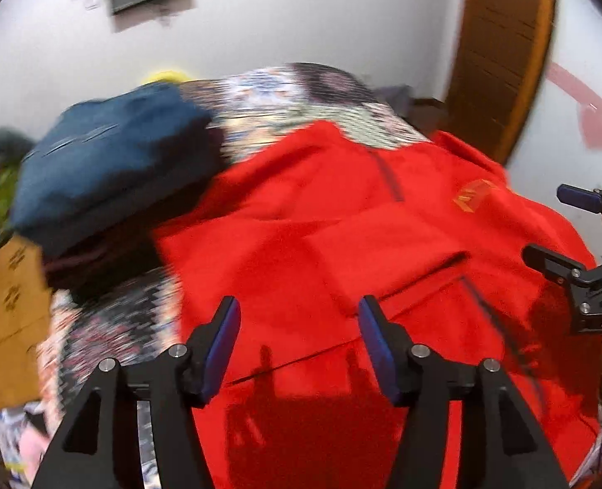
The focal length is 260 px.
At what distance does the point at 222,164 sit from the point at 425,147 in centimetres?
33.7

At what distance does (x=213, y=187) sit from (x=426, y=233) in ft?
0.806

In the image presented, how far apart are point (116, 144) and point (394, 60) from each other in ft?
6.455

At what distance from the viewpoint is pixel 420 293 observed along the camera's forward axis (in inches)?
8.47

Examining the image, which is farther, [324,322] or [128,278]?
[128,278]

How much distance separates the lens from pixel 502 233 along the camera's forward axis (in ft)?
0.780

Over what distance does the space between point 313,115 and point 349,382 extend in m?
0.538

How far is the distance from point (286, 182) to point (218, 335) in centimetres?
27.8

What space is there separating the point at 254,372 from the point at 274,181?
0.799 ft

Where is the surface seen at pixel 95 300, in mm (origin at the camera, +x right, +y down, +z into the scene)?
(-268, 76, 245)

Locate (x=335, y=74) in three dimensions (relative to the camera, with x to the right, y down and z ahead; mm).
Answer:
(108, -525, 654)

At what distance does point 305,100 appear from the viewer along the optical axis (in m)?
0.557

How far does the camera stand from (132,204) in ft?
0.678

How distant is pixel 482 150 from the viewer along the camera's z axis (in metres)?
1.472

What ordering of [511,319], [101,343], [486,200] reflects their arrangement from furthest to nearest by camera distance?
[486,200] > [101,343] > [511,319]

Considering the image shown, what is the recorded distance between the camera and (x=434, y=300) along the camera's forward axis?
0.213 meters

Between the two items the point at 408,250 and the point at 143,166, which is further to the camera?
the point at 408,250

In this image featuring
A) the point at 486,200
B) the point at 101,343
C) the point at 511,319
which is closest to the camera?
the point at 511,319

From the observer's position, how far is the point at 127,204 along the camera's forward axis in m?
0.203

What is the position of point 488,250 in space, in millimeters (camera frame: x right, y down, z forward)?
(218, 8, 236)

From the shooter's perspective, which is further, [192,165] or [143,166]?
[192,165]

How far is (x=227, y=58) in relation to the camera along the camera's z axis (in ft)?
3.465

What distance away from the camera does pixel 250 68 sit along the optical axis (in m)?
1.157
